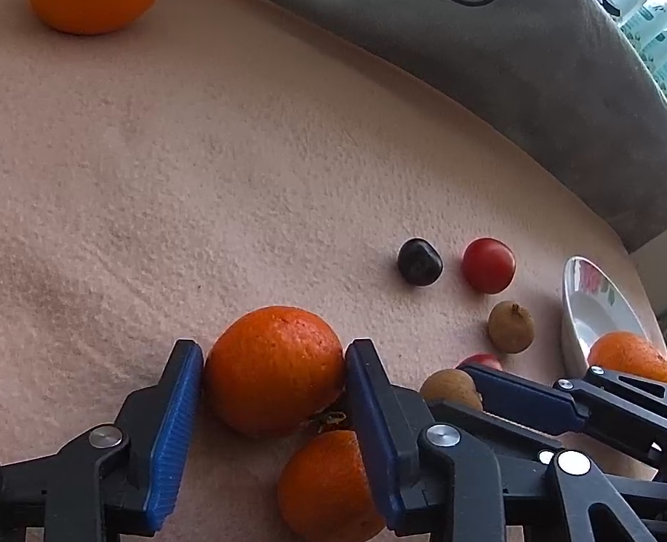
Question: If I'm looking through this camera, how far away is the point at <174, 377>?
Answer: 10.0 centimetres

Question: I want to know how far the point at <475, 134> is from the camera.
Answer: 39.8 centimetres

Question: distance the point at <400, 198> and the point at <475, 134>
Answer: 18.7 centimetres

